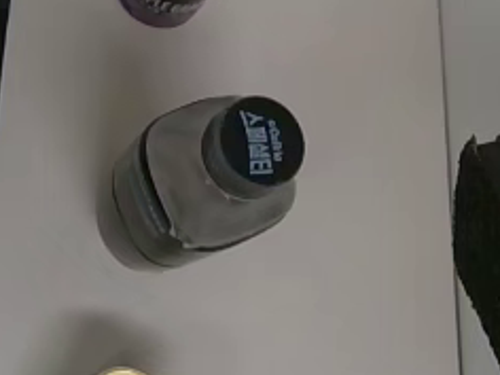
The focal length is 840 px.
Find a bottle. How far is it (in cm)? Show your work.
Position in the image: (204, 183)
Opposite edges: (183, 106), (235, 243)
Size in pixels = sqrt((235 - 183)^2 + (243 - 106)^2) = 147 px
Real size ≈ 6.4 cm
Depth = focal length * real size / size in pixels = 840 * 6.4 / 147 = 36.6 cm
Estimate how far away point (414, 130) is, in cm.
57.2
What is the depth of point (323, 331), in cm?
50.2
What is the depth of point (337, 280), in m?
0.515
